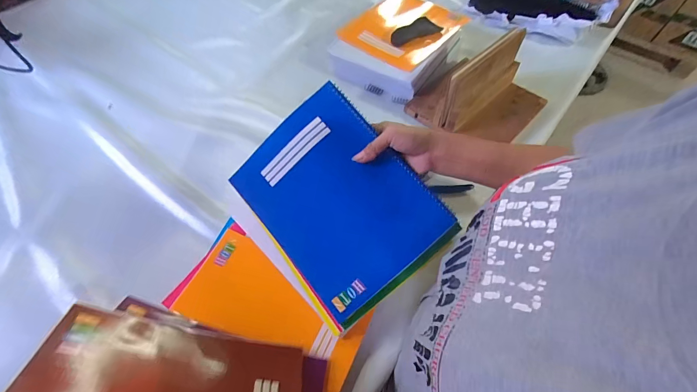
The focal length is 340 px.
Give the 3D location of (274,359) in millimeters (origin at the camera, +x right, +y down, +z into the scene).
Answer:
(-87, 193, 394)

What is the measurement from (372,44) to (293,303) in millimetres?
532

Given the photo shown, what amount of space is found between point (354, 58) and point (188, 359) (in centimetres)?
57.0

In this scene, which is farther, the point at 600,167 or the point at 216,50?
the point at 216,50

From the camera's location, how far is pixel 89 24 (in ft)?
2.60

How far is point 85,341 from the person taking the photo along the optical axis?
0.32 metres

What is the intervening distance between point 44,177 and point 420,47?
28.65 inches

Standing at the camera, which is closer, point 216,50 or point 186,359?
point 186,359

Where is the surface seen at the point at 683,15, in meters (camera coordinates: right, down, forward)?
(1.697, -0.918, 1.699)

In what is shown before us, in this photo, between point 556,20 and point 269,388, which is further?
point 556,20

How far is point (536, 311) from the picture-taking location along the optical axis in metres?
0.21

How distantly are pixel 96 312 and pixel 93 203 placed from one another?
26.3 centimetres

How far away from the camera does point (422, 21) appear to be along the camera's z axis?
2.398 ft

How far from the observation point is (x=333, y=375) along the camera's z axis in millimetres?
408

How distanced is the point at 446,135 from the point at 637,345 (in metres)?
0.29

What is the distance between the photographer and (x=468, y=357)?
0.729 ft

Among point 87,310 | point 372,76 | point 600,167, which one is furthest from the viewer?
point 372,76

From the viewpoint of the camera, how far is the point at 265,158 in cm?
45.9

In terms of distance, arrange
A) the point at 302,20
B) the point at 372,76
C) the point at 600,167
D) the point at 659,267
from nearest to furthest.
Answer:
1. the point at 659,267
2. the point at 600,167
3. the point at 372,76
4. the point at 302,20

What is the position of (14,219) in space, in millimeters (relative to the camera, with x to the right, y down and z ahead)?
(-524, 37, 525)

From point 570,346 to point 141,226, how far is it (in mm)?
556

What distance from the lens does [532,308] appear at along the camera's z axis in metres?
0.22

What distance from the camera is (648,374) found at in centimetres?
15.1
